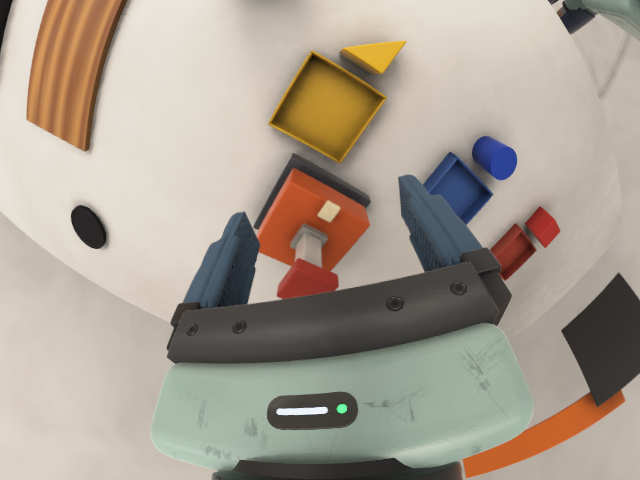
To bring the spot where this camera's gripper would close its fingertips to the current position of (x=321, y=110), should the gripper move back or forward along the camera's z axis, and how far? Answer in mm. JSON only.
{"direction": "forward", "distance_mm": 91}

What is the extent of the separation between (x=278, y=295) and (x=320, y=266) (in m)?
0.046

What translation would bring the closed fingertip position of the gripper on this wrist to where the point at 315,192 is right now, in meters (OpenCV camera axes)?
(-0.007, -0.029, 0.088)

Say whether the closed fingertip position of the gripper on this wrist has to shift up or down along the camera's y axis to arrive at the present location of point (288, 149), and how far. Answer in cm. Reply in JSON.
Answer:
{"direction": "up", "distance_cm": 8.7}

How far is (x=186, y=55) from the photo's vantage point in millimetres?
195

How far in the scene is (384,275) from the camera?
397mm

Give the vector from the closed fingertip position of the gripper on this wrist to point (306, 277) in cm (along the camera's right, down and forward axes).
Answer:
(-1.3, 4.7, 4.2)

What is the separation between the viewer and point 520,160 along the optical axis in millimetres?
269

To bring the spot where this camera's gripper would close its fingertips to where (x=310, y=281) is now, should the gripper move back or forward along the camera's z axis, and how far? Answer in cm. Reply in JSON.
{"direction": "forward", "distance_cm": 4.5}

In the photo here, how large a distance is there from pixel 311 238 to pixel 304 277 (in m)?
0.064

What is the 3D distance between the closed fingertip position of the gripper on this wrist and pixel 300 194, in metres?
0.090

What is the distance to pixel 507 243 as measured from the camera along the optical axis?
0.337m

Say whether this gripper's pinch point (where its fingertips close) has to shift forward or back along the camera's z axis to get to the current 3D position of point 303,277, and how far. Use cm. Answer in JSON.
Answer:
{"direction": "forward", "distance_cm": 4.2}

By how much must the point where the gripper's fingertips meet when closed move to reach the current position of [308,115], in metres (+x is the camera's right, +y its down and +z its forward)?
(-0.015, -0.118, 0.094)

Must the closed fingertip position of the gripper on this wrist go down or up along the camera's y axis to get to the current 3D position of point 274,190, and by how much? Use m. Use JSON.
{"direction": "up", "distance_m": 0.041}

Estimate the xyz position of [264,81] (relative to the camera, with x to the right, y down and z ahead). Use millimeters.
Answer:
(-59, -169, 224)

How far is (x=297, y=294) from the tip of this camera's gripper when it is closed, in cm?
8.6

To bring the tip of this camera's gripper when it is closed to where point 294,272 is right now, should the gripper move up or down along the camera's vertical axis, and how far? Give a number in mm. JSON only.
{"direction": "down", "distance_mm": 43}

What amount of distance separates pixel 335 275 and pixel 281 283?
0.047m

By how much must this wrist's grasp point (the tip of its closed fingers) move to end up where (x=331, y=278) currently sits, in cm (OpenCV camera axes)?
(0.7, 4.9, 5.2)
